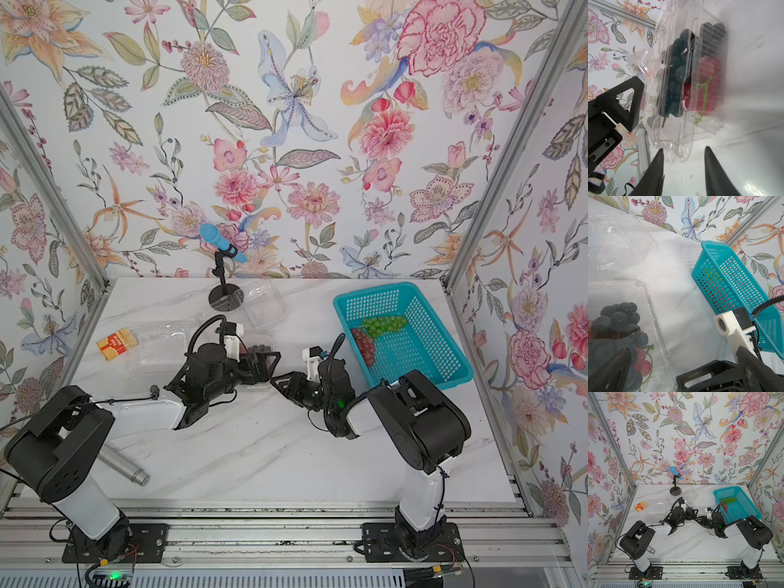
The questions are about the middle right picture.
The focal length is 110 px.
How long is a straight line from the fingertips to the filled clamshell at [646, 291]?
7.2 in
